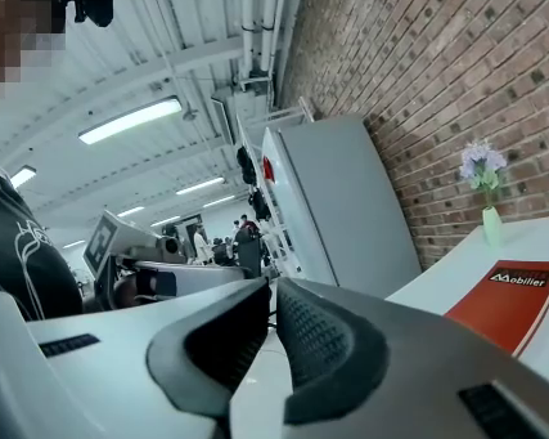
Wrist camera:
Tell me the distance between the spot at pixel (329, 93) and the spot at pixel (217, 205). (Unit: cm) 332.4cm.
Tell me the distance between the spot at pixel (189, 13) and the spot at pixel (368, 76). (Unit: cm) 165.9cm.
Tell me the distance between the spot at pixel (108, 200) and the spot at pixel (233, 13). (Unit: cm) 449.6cm.
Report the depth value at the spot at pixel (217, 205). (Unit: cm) 406.4cm.
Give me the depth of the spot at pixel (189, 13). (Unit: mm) 1022mm.
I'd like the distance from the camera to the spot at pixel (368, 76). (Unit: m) 0.855m.
